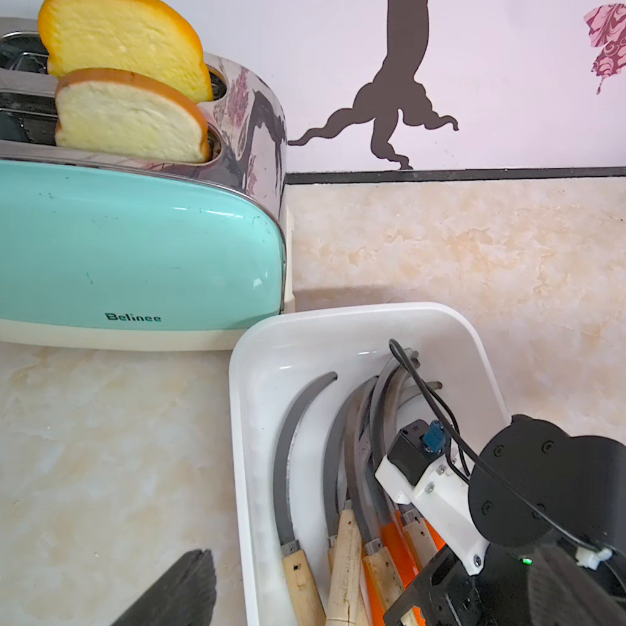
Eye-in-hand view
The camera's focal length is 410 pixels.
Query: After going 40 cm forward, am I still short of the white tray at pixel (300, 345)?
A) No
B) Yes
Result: A
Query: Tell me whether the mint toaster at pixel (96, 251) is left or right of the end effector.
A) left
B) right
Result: A
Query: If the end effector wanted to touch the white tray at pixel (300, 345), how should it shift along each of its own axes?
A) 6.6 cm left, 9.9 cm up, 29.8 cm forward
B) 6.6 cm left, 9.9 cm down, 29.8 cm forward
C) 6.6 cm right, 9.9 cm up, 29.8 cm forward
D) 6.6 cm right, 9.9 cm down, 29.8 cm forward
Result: B
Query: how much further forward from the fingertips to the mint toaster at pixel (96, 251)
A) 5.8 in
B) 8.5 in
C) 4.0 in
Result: B
